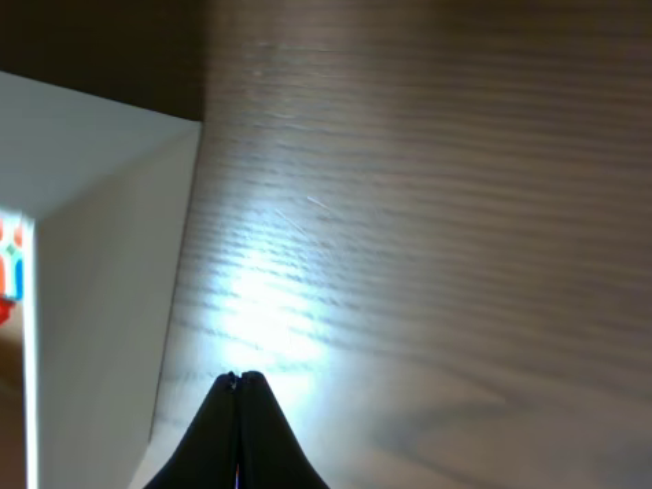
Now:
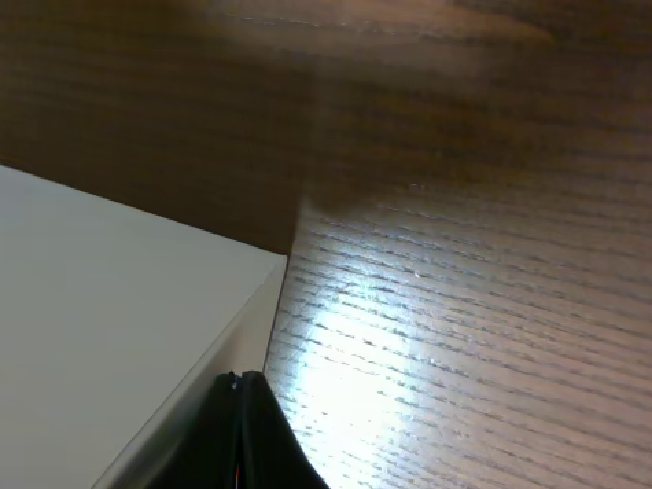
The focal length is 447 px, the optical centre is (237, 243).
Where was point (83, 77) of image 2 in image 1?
out of view
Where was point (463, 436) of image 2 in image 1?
[314, 202]
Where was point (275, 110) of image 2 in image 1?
out of view
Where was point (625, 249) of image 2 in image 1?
[384, 19]
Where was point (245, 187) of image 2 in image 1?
[124, 25]
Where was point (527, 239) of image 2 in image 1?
[325, 25]
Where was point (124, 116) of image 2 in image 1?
out of view
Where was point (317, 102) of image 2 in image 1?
out of view
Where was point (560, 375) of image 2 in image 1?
[366, 130]
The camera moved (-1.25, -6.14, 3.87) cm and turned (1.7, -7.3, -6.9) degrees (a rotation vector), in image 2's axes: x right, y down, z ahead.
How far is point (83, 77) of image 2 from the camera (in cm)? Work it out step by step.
In image 1: out of view, so can't triangulate
Estimated depth ≈ 13.6 cm
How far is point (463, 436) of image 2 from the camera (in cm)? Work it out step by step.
In image 1: (314, 202)
Lens distortion: small
Without the rotation = (314, 202) rotated by (-1.7, 7.3, 6.9) degrees = (378, 228)
Shift in y = 228 - 436 = -208 px
Pixels from centre = 228 - 243 = -15 px
Depth = (focal length × move down - pixels from centre × move ahead) / shift = (447 × (-6.14) - (-15) × 3.87) / (-208) = (-2744.58 - (-58.05)) / (-208) = -2686.53 / (-208) = 12.9 cm
